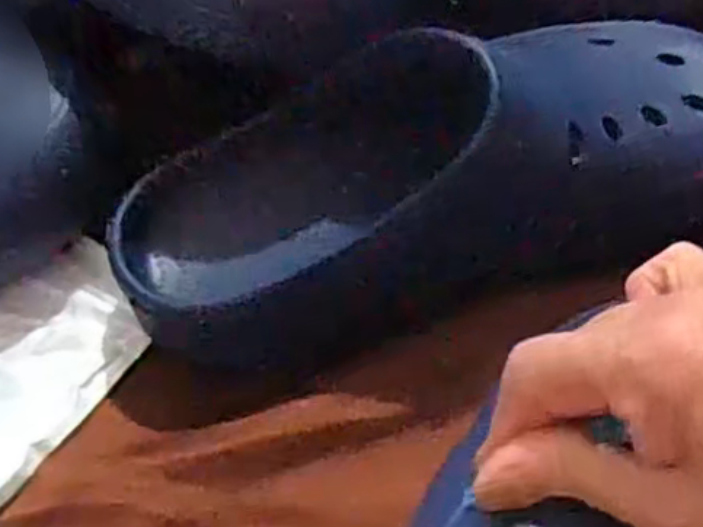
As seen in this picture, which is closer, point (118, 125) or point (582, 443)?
point (582, 443)

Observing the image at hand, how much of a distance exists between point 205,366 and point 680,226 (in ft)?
0.640

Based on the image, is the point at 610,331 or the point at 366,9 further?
the point at 366,9

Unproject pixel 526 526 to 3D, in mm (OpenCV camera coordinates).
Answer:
(47, 71, 258)

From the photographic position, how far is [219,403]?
0.394 m

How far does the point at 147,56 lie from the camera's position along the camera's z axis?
1.230 feet

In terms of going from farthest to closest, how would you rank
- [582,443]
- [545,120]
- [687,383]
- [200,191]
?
[200,191], [545,120], [582,443], [687,383]

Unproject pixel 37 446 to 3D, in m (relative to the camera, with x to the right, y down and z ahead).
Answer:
(-0.113, 0.066, 0.361)

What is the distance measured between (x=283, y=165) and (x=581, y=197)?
11.5 cm

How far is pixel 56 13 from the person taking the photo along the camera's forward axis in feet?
1.252

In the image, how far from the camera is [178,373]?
39.0 centimetres

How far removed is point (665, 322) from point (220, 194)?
199 mm

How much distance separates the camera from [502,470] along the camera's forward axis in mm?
257

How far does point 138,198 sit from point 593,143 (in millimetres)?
172

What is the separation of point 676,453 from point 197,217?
8.56 inches

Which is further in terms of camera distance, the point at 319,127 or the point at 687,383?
the point at 319,127

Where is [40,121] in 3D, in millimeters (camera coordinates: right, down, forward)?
(-124, -57, 404)

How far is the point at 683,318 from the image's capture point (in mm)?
232

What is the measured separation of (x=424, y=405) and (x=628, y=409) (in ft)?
0.469

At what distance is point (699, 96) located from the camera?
0.366 metres

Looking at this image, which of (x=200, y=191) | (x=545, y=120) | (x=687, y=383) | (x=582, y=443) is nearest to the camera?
(x=687, y=383)

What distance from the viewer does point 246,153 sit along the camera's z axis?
0.378m

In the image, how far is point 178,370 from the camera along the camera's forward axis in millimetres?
389
